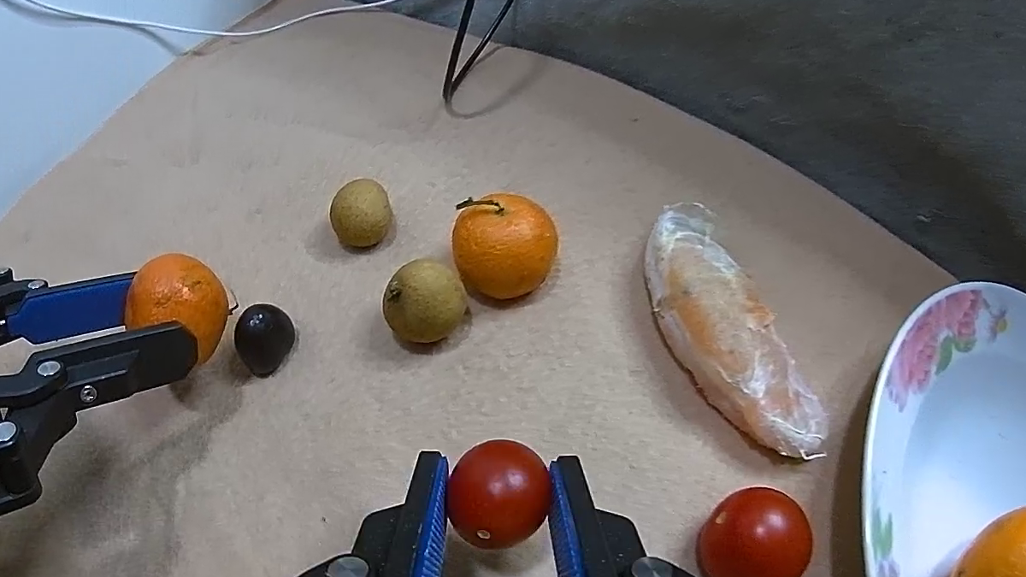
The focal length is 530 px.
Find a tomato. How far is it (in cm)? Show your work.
Position in the image: (498, 495)
Edge pixels: (499, 439), (499, 549)
Span in the image = 549 - 439 = 110 px
Actual span: about 2.4 cm
Depth = focal length * actual span / span in the image = 530 * 2.4 / 110 = 11.6 cm
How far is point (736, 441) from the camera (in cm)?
15.3
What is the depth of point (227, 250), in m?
0.206
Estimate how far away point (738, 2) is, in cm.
17.4
